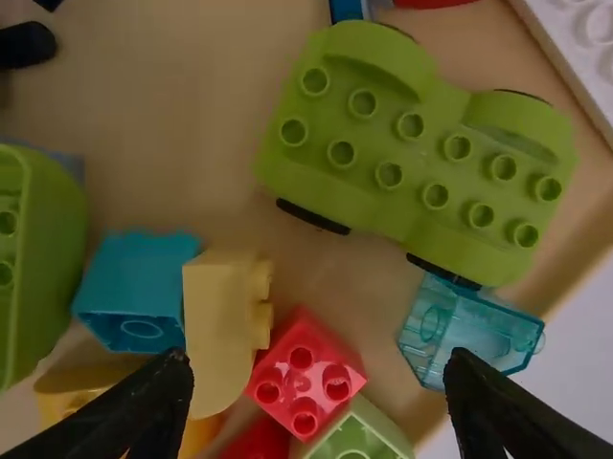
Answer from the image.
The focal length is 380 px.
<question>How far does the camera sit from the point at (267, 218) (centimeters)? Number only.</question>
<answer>14</answer>
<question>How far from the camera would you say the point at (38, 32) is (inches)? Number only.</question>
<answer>5</answer>
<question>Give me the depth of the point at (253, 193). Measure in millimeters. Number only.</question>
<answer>140</answer>
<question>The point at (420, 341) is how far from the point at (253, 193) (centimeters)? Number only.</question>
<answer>8</answer>
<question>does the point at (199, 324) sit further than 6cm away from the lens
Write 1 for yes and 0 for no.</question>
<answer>1</answer>
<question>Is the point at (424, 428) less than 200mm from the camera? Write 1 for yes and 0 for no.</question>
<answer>1</answer>
